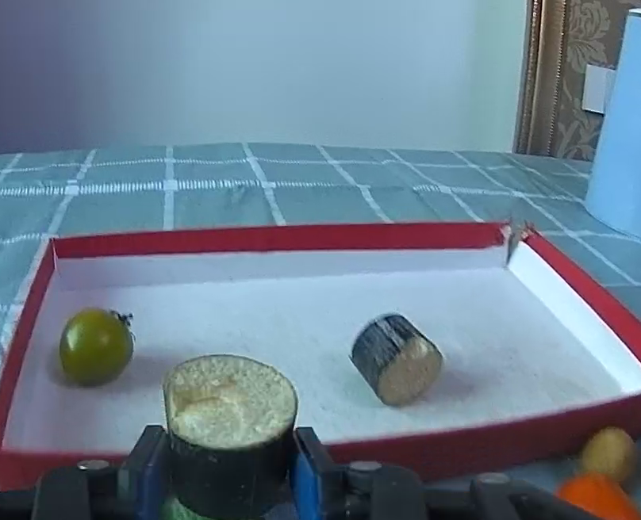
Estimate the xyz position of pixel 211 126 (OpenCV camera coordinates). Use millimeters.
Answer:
(-223, -282, 1206)

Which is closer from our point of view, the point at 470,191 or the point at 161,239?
the point at 161,239

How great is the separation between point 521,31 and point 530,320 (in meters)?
0.927

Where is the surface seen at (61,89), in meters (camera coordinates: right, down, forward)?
(-0.554, -0.384, 1.170)

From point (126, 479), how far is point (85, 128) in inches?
49.16

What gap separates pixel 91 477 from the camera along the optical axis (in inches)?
3.73

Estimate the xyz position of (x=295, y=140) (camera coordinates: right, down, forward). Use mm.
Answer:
(-49, -248, 1213)

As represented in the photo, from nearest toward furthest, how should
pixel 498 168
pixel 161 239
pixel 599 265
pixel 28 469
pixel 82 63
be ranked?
pixel 28 469 < pixel 161 239 < pixel 599 265 < pixel 498 168 < pixel 82 63

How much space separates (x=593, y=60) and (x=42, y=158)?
97.8cm

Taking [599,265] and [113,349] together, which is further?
[599,265]

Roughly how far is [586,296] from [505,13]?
3.022 feet

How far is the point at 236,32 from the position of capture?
3.698 ft

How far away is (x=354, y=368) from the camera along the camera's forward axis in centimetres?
29.5

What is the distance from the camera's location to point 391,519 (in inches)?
3.28

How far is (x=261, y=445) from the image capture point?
0.421ft

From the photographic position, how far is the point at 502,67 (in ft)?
3.688

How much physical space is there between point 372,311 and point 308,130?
905mm

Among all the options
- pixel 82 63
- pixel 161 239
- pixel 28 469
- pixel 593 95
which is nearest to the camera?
pixel 28 469

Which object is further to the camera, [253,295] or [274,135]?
[274,135]

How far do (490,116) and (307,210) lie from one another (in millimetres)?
797

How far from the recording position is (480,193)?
1.977 ft

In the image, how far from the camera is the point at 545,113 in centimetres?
105.7

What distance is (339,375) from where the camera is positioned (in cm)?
29.0
